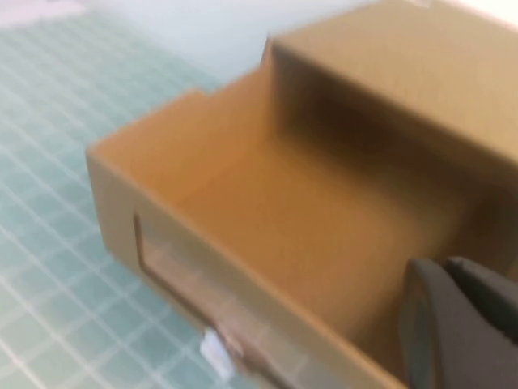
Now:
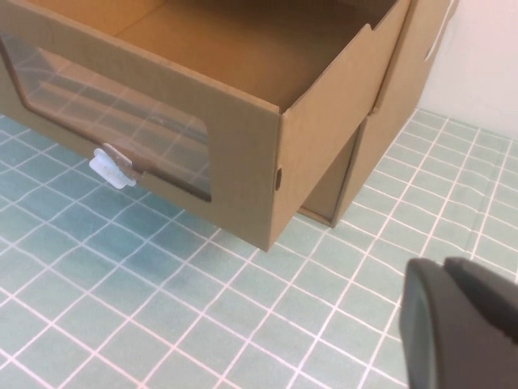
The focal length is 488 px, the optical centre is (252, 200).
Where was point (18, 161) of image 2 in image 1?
[97, 257]
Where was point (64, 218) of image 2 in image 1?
[140, 337]
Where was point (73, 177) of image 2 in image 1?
hidden
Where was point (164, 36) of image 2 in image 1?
[270, 172]
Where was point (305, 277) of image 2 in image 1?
out of view
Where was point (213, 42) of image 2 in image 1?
[318, 187]
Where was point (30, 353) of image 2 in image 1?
out of view
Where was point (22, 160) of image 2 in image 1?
[101, 257]
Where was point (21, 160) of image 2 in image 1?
[101, 257]
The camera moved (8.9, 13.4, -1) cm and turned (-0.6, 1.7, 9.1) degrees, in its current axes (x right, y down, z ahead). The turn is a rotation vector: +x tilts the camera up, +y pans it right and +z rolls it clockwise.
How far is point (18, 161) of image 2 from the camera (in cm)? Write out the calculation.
Same point in image 1: (97, 257)
Lens distortion: small
With the camera's turn undone = (97, 257) rotated by (0.6, -1.7, -9.1) degrees = (92, 278)
Shift in y = 278 - 161 = 117 px
Pixels from centre = 278 - 200 = 78 px
Depth = (focal length * move down - pixels from centre * move ahead) / shift = (488 * 13.4 - 78 * (-1)) / 117 = (6539.2 - (-78)) / 117 = 6617.2 / 117 = 56.6 cm
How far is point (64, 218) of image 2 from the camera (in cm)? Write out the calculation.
Same point in image 1: (140, 337)
Lens distortion: small
With the camera's turn undone = (140, 337) rotated by (0.6, -1.7, -9.1) degrees = (148, 350)
Shift in y = 350 - 218 = 132 px
Pixels from centre = 350 - 200 = 150 px
Depth = (focal length * move down - pixels from centre * move ahead) / shift = (488 * 13.4 - 150 * (-1)) / 132 = (6539.2 - (-150)) / 132 = 6689.2 / 132 = 50.7 cm
